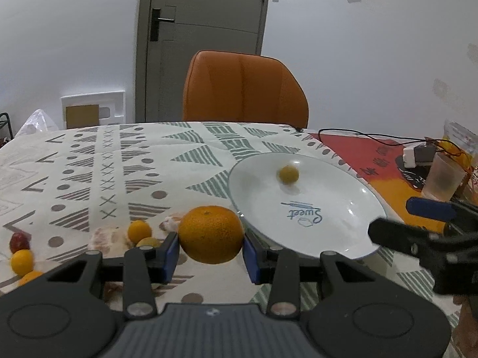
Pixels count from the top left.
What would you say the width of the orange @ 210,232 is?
Around 4cm across.
